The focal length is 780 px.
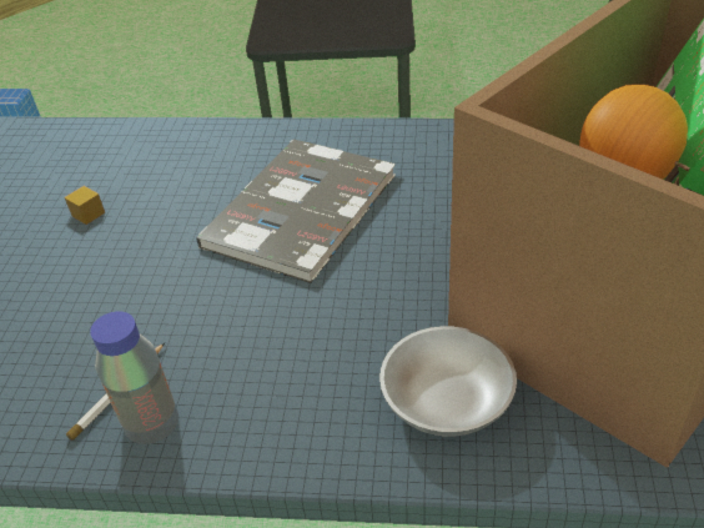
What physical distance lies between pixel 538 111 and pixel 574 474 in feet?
0.87

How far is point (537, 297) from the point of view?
1.801 ft

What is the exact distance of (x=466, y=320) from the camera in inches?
24.55

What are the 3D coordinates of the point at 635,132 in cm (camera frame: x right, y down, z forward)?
(18.0, -8.3, 49.0)

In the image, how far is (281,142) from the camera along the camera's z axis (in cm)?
89.2

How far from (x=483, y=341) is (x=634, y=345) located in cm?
13.7

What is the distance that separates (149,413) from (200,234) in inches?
9.04

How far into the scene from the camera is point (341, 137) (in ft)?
2.93

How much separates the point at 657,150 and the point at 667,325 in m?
0.11

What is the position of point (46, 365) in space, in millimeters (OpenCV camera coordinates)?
(-256, 85, 663)

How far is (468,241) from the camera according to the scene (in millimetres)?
570

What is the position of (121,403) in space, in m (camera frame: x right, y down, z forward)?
(-0.165, 0.100, 0.563)

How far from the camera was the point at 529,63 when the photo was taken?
0.55 metres

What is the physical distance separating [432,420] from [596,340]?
13.9 centimetres

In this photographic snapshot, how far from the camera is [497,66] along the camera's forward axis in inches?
111.36

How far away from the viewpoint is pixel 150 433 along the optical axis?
23.13 inches

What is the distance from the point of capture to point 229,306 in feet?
2.30
